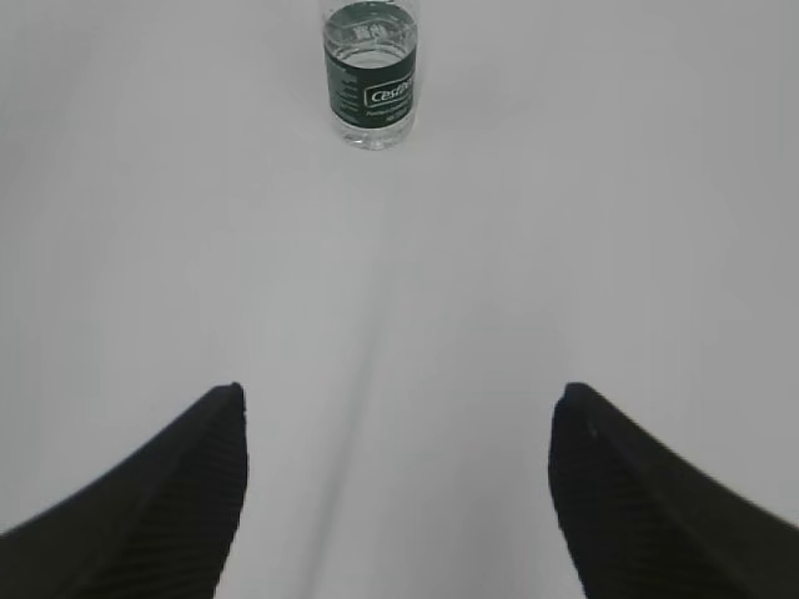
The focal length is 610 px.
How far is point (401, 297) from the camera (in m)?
0.391
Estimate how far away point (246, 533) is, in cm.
32.1
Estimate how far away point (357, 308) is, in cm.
38.6
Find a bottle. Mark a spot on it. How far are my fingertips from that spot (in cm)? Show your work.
Where the fingertips would meet: at (396, 405), depth ~ 12.1 cm
Bottle: at (368, 70), depth ~ 38.2 cm
Ahead = object depth - fingertip depth = 38.2 - 12.1 = 26.1 cm
Right of the fingertips ~ -2.0 cm
Down from the fingertips ~ -15.4 cm
Distance = sqrt(ahead**2 + right**2 + down**2) = sqrt(26.1**2 + (-2.0)**2 + (-15.4)**2) = 30.4 cm
